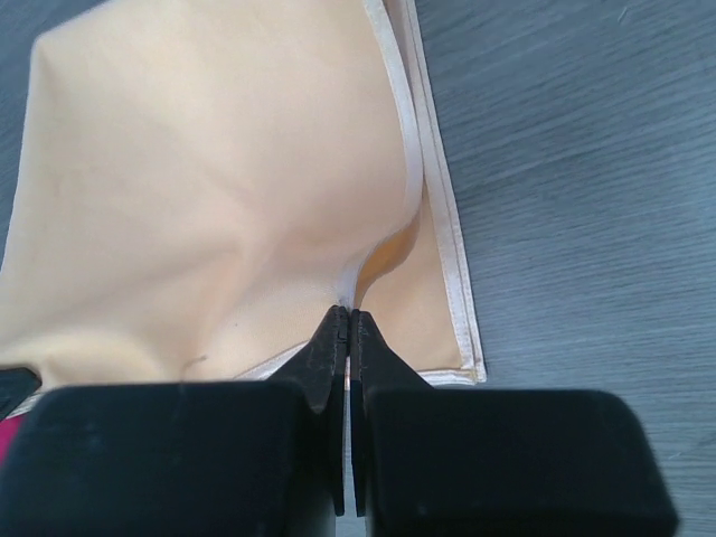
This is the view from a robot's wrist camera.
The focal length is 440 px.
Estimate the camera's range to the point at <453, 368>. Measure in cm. 23.3
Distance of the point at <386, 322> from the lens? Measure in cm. 23.9
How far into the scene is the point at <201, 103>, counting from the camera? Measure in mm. 243
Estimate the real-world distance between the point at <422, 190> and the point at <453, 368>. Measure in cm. 9.6
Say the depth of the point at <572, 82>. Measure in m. 0.172
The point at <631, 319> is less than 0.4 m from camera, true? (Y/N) Y
